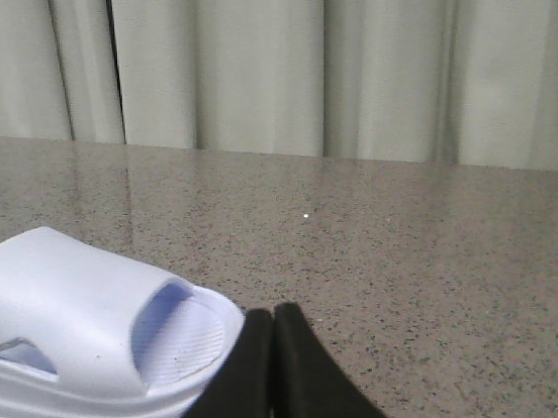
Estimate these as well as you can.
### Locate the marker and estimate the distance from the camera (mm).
not in the image

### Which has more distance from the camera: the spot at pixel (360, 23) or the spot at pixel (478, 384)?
the spot at pixel (360, 23)

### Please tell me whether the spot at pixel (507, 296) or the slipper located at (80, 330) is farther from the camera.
the spot at pixel (507, 296)

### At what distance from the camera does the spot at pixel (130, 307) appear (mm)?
225 millimetres

